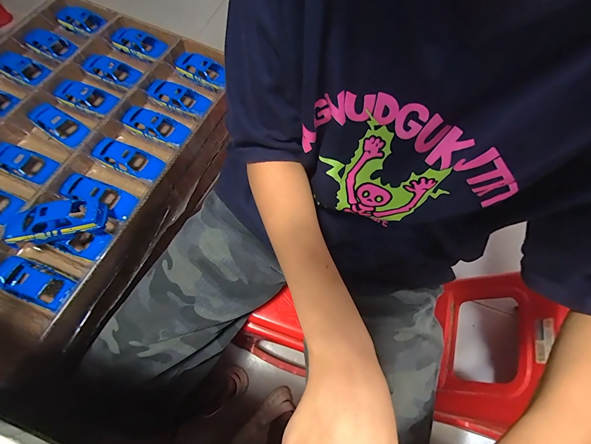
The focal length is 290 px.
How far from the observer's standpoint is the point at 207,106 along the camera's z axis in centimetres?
55.4

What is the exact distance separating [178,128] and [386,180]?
1.439 ft

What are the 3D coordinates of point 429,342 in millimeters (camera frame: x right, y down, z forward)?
(189, 170, 414)

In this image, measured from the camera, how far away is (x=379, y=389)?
7.49 inches

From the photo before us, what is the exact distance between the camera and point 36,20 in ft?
1.914

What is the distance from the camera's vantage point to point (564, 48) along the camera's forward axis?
16.1 centimetres

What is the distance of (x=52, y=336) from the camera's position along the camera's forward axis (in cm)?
39.9

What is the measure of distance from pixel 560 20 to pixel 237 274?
398 millimetres

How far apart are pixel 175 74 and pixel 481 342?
1151 millimetres

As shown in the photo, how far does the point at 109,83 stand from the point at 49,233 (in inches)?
13.19

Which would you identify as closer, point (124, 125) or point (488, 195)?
point (488, 195)

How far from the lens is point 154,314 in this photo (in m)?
0.415

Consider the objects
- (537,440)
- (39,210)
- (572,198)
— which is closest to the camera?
(537,440)

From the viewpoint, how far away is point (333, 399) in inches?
7.26

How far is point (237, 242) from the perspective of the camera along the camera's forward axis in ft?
1.365

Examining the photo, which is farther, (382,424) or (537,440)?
(537,440)

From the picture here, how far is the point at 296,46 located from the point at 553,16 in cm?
14.6

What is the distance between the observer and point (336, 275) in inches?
9.22

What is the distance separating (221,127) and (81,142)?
24.0cm

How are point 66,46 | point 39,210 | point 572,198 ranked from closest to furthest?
point 572,198
point 39,210
point 66,46

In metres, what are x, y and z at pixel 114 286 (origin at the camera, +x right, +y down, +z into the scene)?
(-0.288, 0.103, 0.466)

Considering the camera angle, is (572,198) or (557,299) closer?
(572,198)

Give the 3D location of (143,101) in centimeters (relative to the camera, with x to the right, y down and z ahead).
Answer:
(-29.5, -23.3, 56.9)
